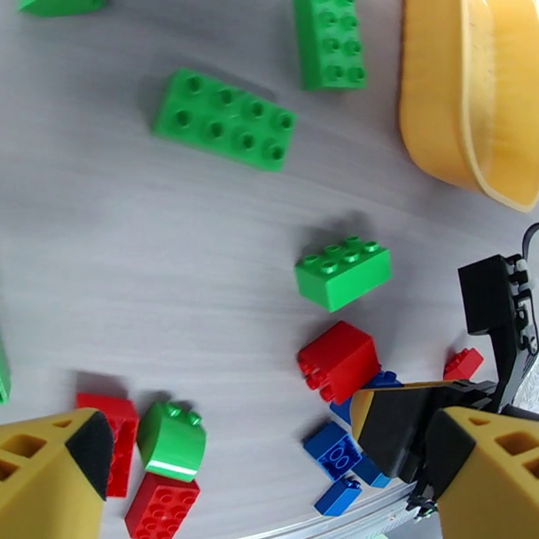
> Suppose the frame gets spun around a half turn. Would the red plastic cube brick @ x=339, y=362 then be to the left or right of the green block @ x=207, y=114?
Left
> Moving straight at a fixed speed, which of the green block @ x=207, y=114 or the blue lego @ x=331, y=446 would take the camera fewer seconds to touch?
The green block
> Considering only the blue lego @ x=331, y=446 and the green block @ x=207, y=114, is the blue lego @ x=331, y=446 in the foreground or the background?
The background
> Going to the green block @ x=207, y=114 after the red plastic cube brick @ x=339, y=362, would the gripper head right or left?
Left
